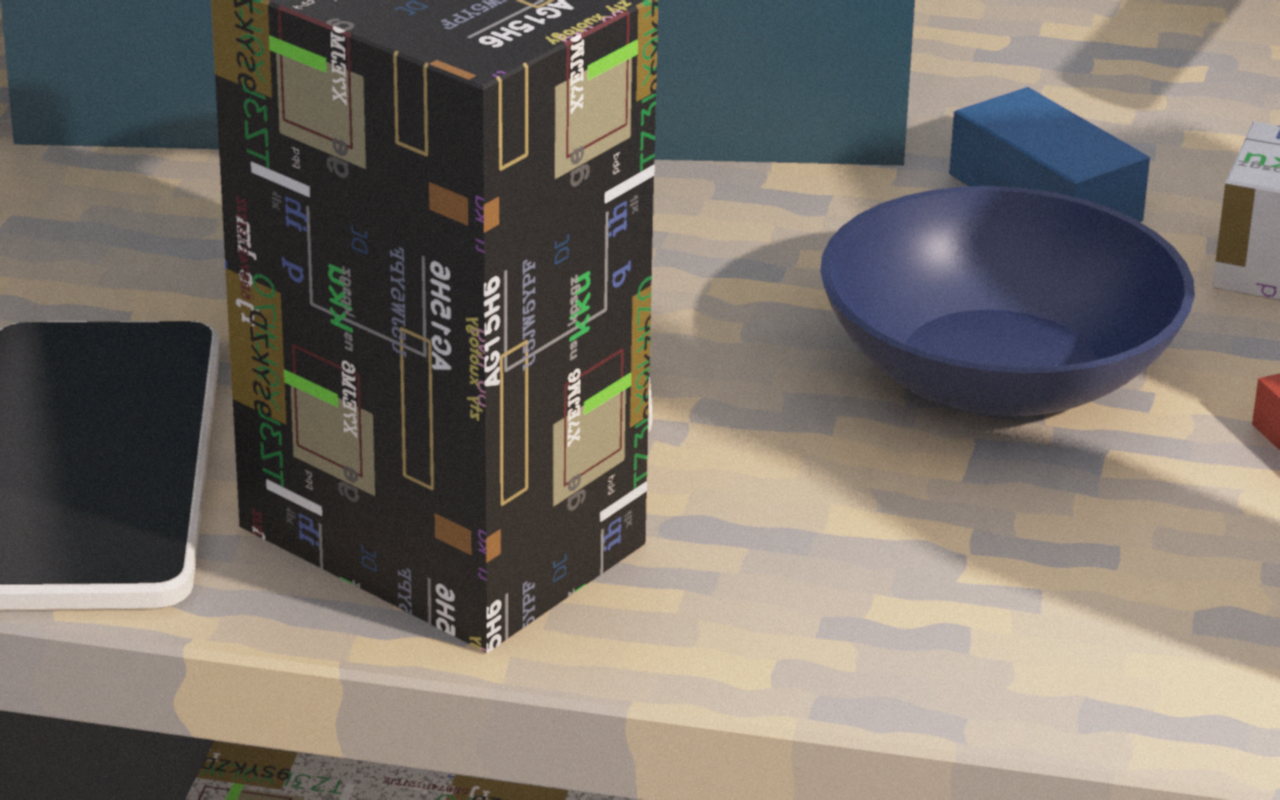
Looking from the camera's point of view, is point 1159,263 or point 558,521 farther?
point 1159,263

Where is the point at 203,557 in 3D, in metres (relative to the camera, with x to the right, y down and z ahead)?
(-0.121, 0.044, 0.939)

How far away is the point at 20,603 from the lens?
91.3cm

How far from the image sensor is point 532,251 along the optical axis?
853mm

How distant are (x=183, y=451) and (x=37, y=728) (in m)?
0.640

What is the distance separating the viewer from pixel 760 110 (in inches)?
44.52

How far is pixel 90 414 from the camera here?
3.230 feet

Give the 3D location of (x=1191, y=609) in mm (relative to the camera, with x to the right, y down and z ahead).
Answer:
(151, 57, 926)

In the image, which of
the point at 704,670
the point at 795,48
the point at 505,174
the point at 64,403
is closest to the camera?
the point at 505,174

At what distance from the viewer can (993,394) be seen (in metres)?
0.975

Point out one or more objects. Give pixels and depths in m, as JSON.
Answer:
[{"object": "block", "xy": [1046, 152], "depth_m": 1.098}]

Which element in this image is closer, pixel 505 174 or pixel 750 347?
pixel 505 174

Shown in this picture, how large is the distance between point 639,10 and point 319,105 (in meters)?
0.084

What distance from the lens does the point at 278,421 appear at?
919mm

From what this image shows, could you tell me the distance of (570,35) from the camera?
83.7 centimetres

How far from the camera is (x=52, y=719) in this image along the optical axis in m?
1.596

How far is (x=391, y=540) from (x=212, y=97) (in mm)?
274

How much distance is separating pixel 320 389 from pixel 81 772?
79.3cm
